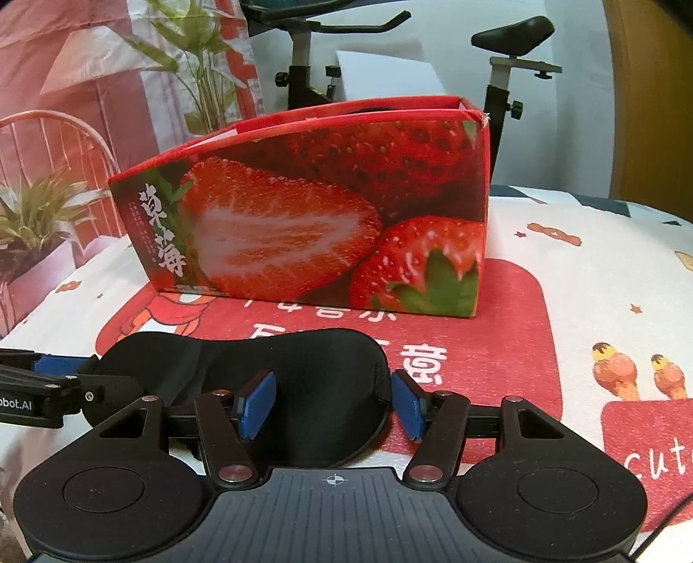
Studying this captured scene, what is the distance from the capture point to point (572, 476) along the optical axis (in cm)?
4.5

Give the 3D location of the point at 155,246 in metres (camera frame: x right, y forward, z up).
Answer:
(-0.161, 0.264, 0.052)

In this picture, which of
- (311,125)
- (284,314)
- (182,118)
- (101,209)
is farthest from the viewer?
(182,118)

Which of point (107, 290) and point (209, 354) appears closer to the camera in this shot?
point (209, 354)

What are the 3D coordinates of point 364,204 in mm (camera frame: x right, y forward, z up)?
(19, 177, 56)

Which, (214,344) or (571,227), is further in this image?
(571,227)

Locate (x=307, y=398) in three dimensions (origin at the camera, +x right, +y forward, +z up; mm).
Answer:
(-11, 144, -44)

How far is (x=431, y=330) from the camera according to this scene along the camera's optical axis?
202 mm

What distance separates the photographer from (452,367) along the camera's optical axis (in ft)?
0.574

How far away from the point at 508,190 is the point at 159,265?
451 mm

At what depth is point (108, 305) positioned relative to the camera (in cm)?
31.2

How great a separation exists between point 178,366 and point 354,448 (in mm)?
116

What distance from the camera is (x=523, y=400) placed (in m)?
0.083

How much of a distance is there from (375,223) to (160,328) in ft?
0.662

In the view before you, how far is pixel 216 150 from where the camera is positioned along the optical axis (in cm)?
18.3

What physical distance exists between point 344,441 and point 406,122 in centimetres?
15.2

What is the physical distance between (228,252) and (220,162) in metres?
0.072

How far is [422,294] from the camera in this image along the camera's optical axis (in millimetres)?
202

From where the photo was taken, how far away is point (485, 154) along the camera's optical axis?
13.7 centimetres

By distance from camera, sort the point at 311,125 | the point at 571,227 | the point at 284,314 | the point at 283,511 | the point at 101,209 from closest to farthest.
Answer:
the point at 283,511 → the point at 311,125 → the point at 284,314 → the point at 571,227 → the point at 101,209

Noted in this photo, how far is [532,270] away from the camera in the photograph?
230 millimetres

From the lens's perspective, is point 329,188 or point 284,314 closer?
point 329,188

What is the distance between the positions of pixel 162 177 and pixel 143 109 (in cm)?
47.6
